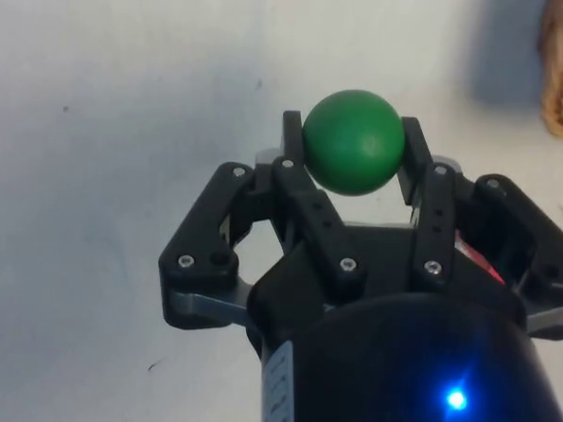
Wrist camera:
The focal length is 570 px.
Let me know the depth of the point at <349, 86>.
(a) 36.6 centimeters
(b) 20.7 centimeters
(c) 64.7 centimeters
a
Tell me the distance between the camera and the point at <126, 386>.
(a) 27.5 centimeters
(b) 47.9 centimeters
(c) 15.8 centimeters
(d) 9.1 centimeters
b
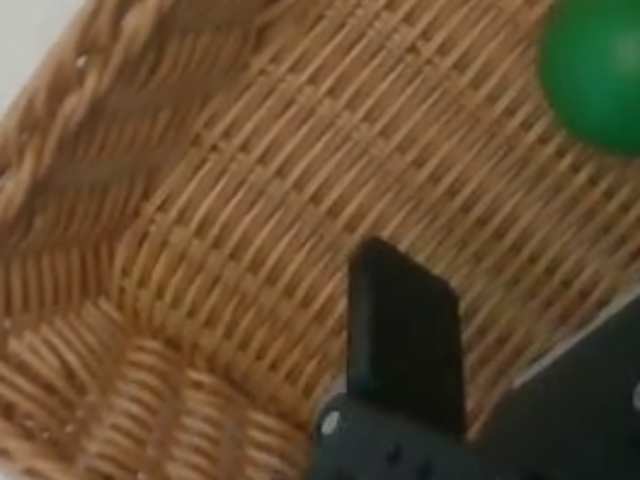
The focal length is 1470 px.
Let me know the depth of the point at <280, 141>.
(a) 81.6 centimeters
(b) 37.6 centimeters
(c) 385.8 centimeters
(d) 177.5 centimeters
b
Tell me the distance between the camera and the point at <556, 71>.
(a) 34.0 centimeters
(b) 18.4 centimeters
(c) 115.5 centimeters
(d) 62.7 centimeters
a
